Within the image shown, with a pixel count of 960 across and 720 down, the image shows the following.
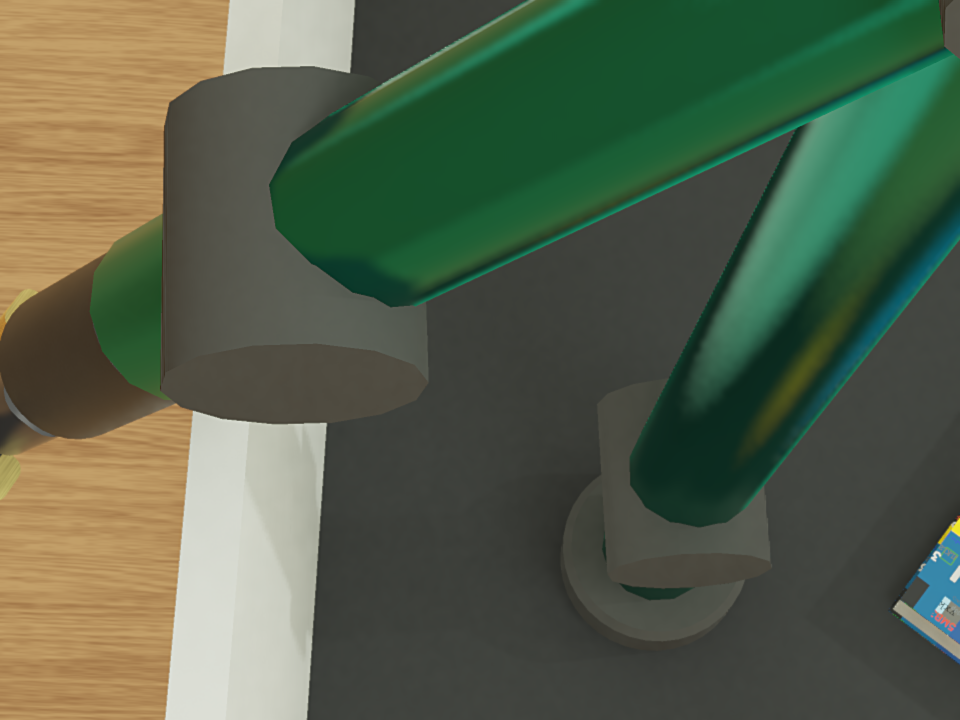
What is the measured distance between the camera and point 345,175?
47.6cm

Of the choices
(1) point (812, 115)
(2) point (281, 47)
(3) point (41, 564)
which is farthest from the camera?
(3) point (41, 564)

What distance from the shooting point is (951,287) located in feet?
3.428

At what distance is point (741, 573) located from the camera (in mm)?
846

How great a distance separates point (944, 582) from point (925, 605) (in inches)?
0.61

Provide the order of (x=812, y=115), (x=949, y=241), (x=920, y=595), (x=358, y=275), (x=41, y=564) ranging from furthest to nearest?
(x=41, y=564) → (x=920, y=595) → (x=949, y=241) → (x=358, y=275) → (x=812, y=115)

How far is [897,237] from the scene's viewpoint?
0.506 metres

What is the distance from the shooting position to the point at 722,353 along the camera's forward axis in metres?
0.638

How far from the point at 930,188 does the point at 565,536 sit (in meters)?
0.513

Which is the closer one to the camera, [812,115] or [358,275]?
[812,115]

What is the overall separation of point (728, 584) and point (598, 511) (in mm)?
73

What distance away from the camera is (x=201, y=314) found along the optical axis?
19.35 inches

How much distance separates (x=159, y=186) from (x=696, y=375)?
1323 mm

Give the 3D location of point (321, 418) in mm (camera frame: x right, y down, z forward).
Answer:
(-44, 16, 544)

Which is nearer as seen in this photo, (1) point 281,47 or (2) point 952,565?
(1) point 281,47

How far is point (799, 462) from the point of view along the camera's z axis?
1.014m

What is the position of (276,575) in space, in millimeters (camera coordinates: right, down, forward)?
(-83, 88, 797)

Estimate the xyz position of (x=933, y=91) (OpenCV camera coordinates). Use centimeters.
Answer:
(10.1, -6.0, 43.5)

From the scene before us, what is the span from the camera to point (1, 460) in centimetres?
66.8

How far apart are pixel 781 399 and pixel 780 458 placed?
0.303 feet

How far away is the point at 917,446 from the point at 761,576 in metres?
0.109

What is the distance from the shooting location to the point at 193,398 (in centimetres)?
52.2

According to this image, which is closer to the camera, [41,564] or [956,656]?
[956,656]
